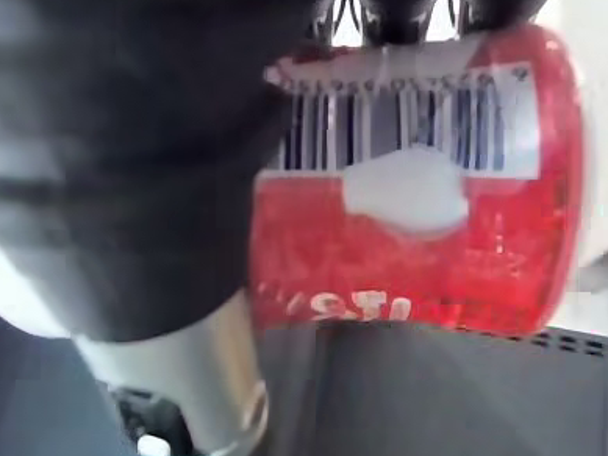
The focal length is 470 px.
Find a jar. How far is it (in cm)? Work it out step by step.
Pixel: (418, 214)
Edges: (415, 321), (425, 45)
Span in pixels = √((425 − 415)² + (321 − 45)²) = 276 px
Physical span ≈ 5.2 cm
Depth = focal length × physical span / span in pixels = 470 × 5.2 / 276 = 8.9 cm
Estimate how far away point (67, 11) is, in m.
0.042
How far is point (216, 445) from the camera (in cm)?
8.2
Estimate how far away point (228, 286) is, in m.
0.070
